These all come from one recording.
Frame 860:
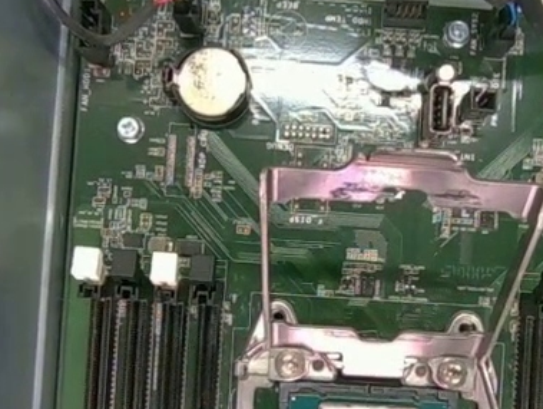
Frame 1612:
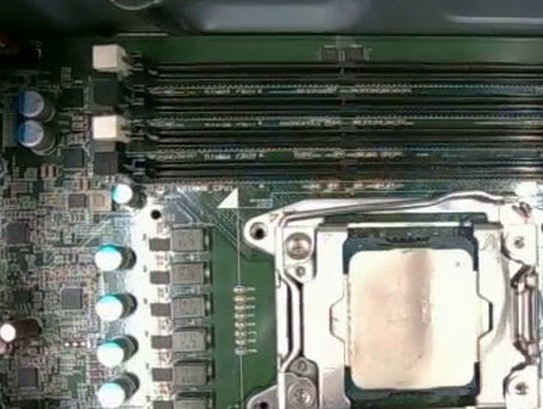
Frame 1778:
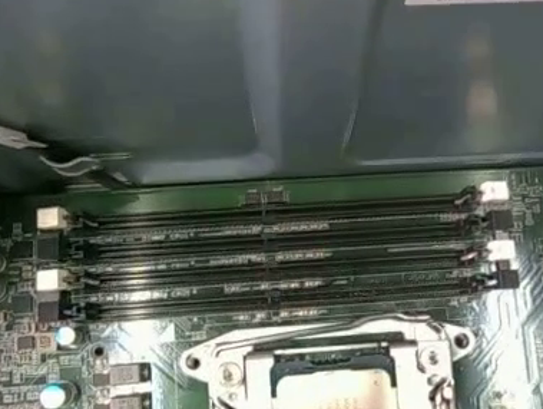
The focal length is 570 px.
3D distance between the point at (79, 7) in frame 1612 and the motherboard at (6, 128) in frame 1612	0.045 m
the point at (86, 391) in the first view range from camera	0.165 m
